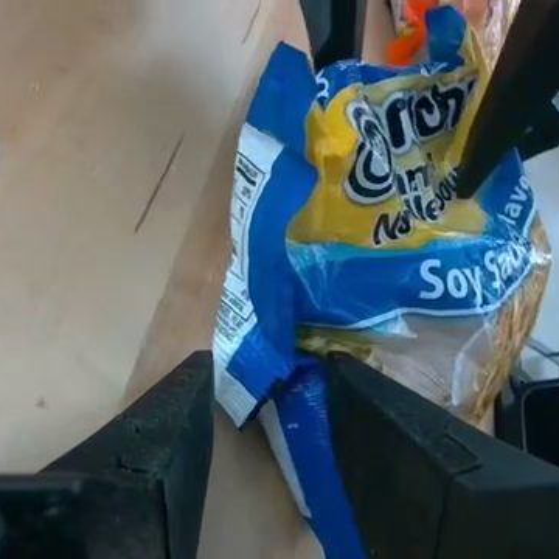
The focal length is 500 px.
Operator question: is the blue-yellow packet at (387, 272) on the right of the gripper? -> yes
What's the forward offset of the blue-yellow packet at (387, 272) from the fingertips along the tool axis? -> I'd say 5 millimetres.
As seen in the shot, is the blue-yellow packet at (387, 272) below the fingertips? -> No.
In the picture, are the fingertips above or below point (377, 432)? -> The fingertips appear above point (377, 432) in the picture.
